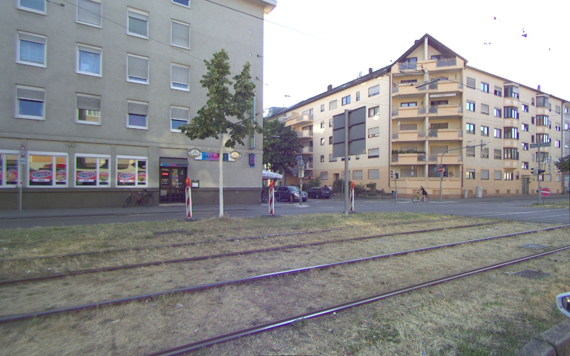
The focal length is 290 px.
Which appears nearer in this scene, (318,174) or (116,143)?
(116,143)

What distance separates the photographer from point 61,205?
632 inches

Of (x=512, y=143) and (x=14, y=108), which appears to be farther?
(x=512, y=143)

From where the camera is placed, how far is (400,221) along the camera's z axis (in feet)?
34.4

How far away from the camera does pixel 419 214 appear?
12.3 m

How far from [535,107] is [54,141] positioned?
60.1m

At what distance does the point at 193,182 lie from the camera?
19.7 m

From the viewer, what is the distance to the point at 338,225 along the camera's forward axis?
358 inches

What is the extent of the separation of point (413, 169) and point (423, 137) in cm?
433

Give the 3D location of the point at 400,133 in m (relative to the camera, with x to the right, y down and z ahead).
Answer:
(13.83, -5.57, 35.83)

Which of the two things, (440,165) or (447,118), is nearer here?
(440,165)

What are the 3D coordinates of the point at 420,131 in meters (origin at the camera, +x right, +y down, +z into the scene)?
(16.16, -5.68, 35.32)

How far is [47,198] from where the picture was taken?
51.6 ft

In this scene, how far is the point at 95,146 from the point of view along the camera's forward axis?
1689 cm

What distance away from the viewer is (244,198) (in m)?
21.8

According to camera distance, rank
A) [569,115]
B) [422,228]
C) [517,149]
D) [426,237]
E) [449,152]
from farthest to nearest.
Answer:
[569,115] → [517,149] → [449,152] → [422,228] → [426,237]

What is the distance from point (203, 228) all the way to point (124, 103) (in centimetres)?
1309

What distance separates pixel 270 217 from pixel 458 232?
6.24 m

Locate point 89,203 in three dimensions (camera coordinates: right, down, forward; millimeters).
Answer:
(-11315, 1309, 16734)

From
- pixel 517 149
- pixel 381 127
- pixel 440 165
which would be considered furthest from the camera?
pixel 517 149

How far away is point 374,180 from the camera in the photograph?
39827mm

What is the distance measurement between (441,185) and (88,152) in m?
34.8

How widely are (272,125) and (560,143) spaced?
50550mm
